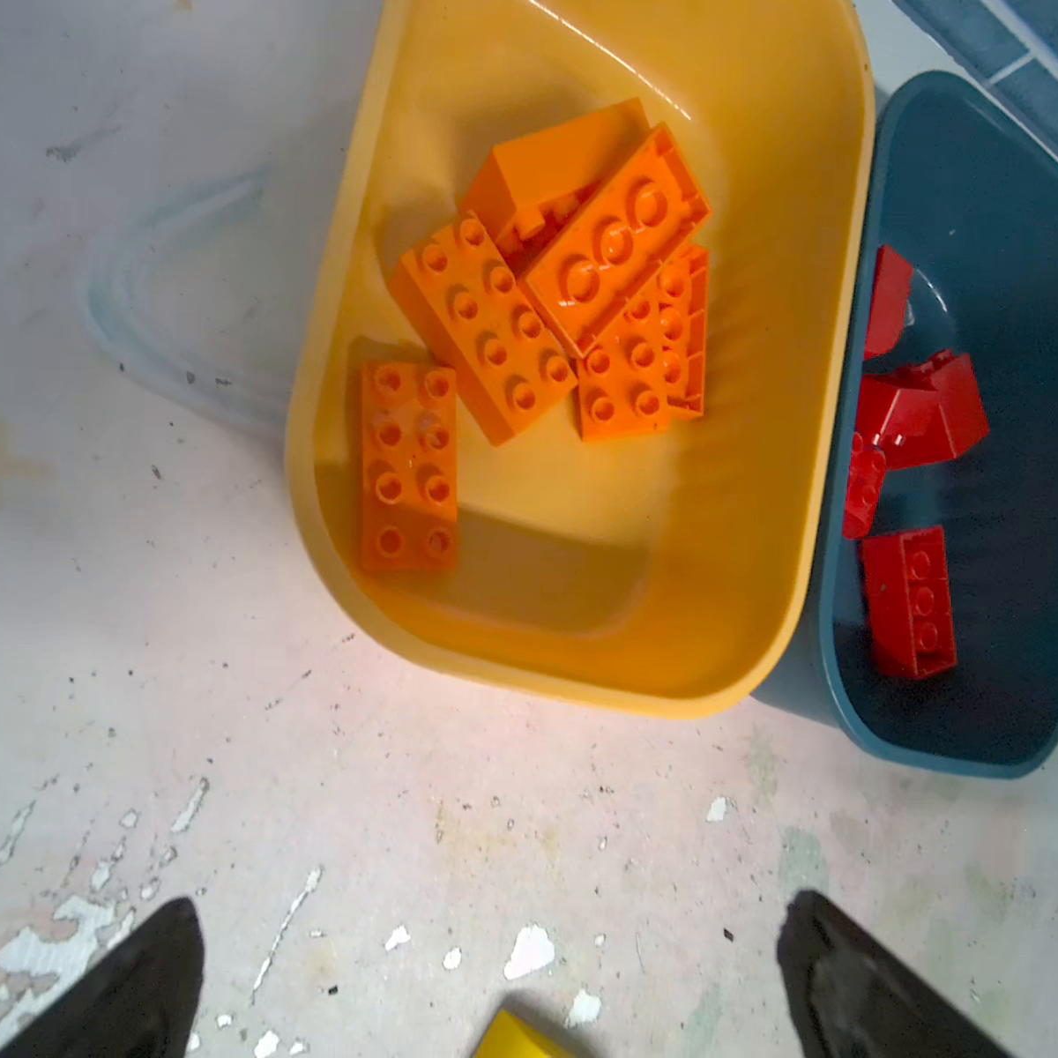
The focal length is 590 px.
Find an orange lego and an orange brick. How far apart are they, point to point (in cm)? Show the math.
Orange lego: at (455, 288), depth ≈ 19.3 cm
Orange brick: at (543, 170), depth ≈ 19.3 cm
Difference across the image ≈ 4.6 cm
Depth difference = 19.3 − 19.3 = 0.0 cm
Distance = √(difference across the image² + depth difference²) = √(4.6² + 0.0²) = 4.6 cm
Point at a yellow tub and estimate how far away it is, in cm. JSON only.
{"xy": [620, 592], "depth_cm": 23.9}
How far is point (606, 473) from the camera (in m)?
0.24
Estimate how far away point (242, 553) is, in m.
0.19
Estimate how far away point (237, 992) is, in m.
0.19
